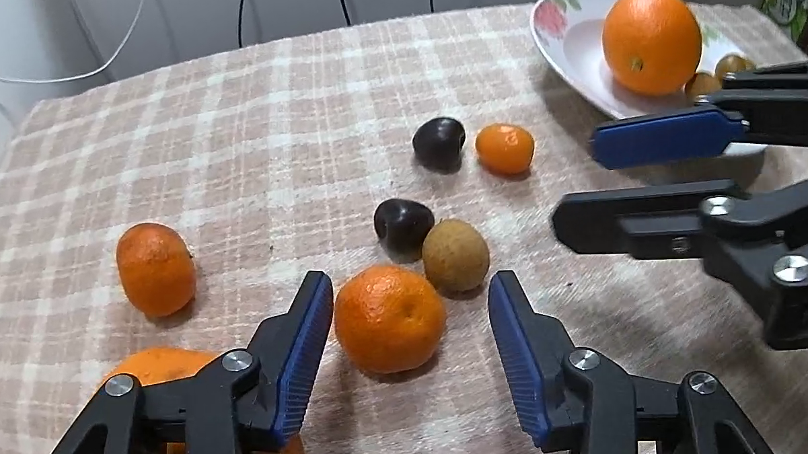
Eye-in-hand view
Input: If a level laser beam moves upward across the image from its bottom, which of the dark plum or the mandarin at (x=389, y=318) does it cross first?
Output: the mandarin
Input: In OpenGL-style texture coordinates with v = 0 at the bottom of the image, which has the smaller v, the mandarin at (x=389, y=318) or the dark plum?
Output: the mandarin
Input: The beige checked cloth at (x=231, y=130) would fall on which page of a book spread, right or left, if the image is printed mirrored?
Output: right
